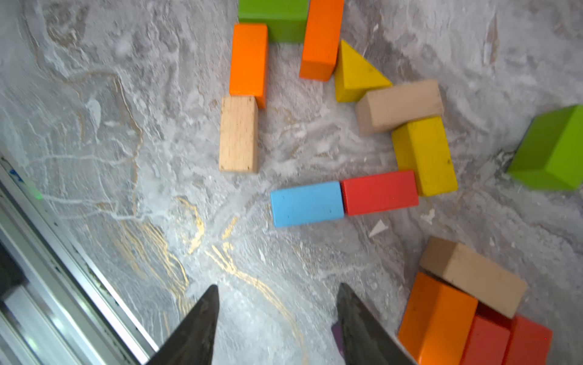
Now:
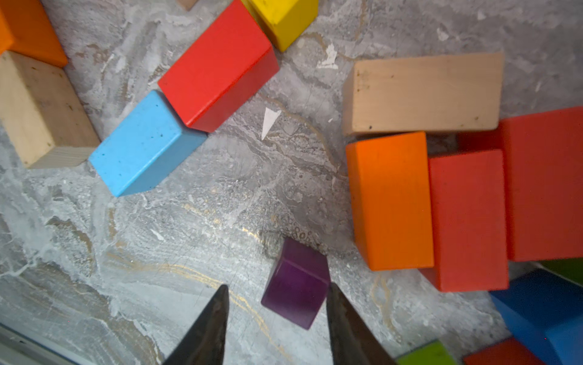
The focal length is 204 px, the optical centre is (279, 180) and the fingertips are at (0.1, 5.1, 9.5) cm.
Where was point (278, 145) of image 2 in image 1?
[377, 246]
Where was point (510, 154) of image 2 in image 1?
[513, 337]
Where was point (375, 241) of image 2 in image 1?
[428, 348]
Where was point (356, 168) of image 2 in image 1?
[435, 299]
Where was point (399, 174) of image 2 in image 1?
[457, 316]
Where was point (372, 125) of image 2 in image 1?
[454, 280]
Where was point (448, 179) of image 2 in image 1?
[480, 332]
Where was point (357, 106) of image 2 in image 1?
[450, 266]
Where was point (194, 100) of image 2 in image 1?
[360, 204]
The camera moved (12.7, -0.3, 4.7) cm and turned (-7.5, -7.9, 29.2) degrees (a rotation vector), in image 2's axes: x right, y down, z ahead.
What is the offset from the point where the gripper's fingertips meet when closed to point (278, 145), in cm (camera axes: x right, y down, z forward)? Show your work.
In image 1: (377, 246)
Lens distortion: small
Without the rotation = (377, 246) rotated by (7.5, 7.9, -29.2) degrees = (426, 156)
Disparity in x = 426 - 278 = 148 px
Pixels from centre = 426 - 279 = 147 px
Depth = (focal length * move right - pixels from centre * move ahead) / disparity = (204 * 12.7 - 147 * 4.7) / 148 = (2590.8 - 690.9) / 148 = 1899.9 / 148 = 12.8 cm
Right of the camera ~ -0.1 cm
Down from the camera ~ -2.0 cm
Offset = (right, down, depth) - fingertips = (-0.1, -2.0, 12.8) - (0.1, 5.1, 9.5) = (-0.2, -7.1, 3.3) cm
Would the fingertips close on that exact spot? no
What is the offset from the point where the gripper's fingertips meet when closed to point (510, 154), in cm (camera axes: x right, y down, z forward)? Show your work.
In image 1: (513, 337)
Lens distortion: small
Without the rotation = (513, 337) rotated by (7.5, 7.9, -29.2) degrees = (626, 171)
Disparity in x = 626 - 510 = 116 px
Pixels from centre = 626 - 279 = 347 px
Depth = (focal length * move right - pixels from centre * move ahead) / disparity = (204 * 12.7 - 347 * 4.7) / 116 = (2590.8 - 1630.9) / 116 = 959.9 / 116 = 8.3 cm
Right of the camera ~ 9.4 cm
Down from the camera ~ -0.9 cm
Offset = (right, down, depth) - fingertips = (9.4, -0.9, 8.3) - (0.1, 5.1, 9.5) = (9.3, -6.0, -1.2) cm
Would the fingertips close on that exact spot? no
